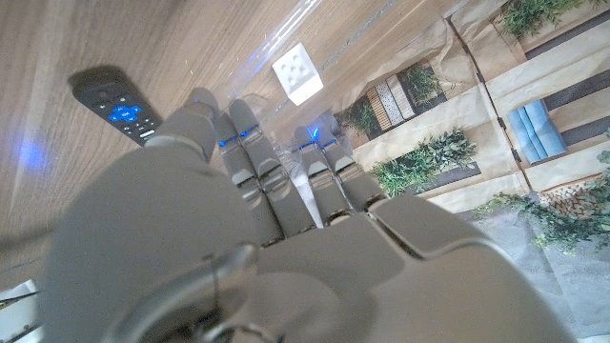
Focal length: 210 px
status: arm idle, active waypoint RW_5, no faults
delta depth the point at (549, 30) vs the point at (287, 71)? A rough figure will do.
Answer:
About 12 centimetres.
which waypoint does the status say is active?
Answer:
RW_5
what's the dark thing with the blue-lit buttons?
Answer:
It looks like a remote control.
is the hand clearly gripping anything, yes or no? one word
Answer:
No
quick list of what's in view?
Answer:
robot hand, remote, white cube, sheet printed with plants
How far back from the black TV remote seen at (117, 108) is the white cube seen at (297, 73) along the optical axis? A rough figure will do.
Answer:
About 10 centimetres.
